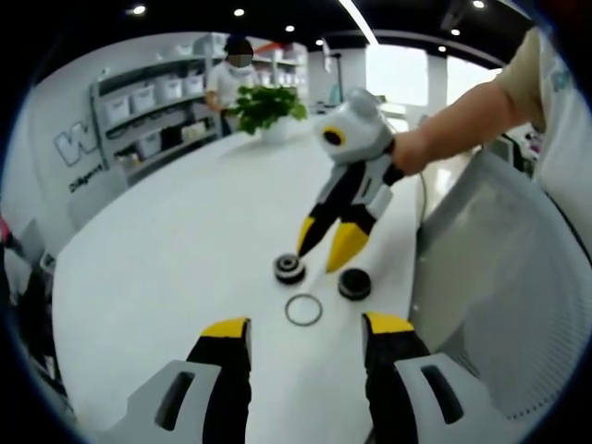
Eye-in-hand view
how far away is the spot at [238, 232] from the spot at [386, 86]
(Unit: centimeters) A rough figure will do. Spell it out.
five hundred thirty-nine centimetres
Please tell me the depth of the spot at [328, 202] as seen from the camera. (Unit: centimeters) A rough figure will do. Spell it out.
twenty-three centimetres
how far away is the spot at [413, 96] from the spot at [154, 166]
(Unit: centimeters) A rough figure will do. Spell it out.
five hundred fifty-five centimetres
Estimate the real-world distance between the spot at [300, 77] and the spot at [351, 244]. (Unit: centimeters) A rough figure will do. Spell it out.
four hundred sixty-four centimetres
closer one? the spot at [413, 96] / the spot at [154, 166]
the spot at [154, 166]
